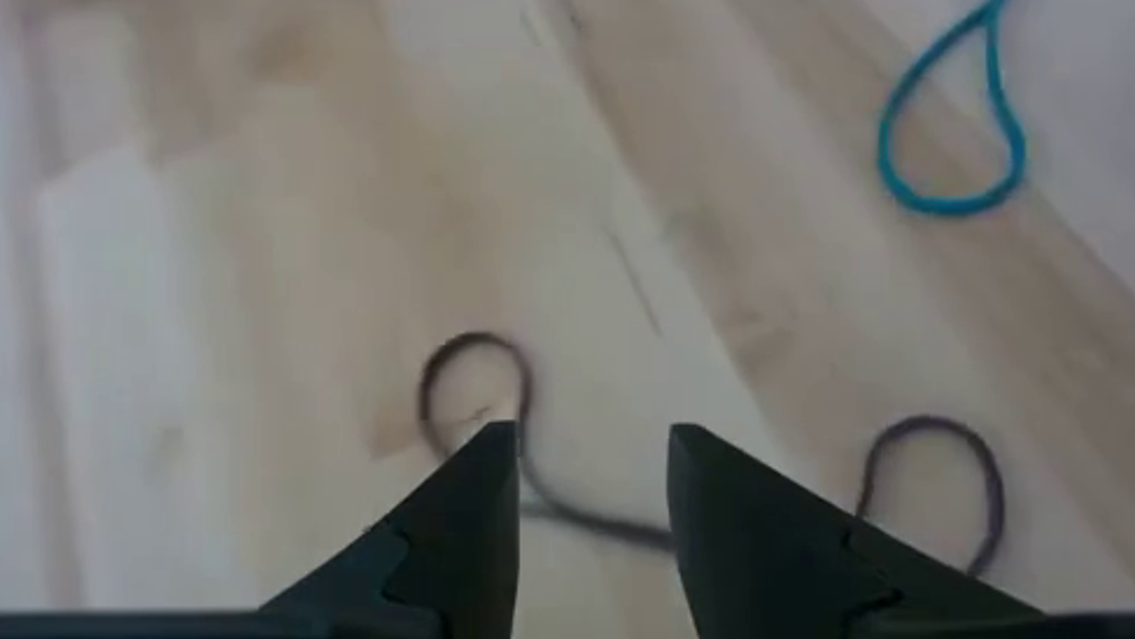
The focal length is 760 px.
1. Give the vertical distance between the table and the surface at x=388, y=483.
~0.000 meters
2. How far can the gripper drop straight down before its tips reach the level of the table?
~0.064 meters
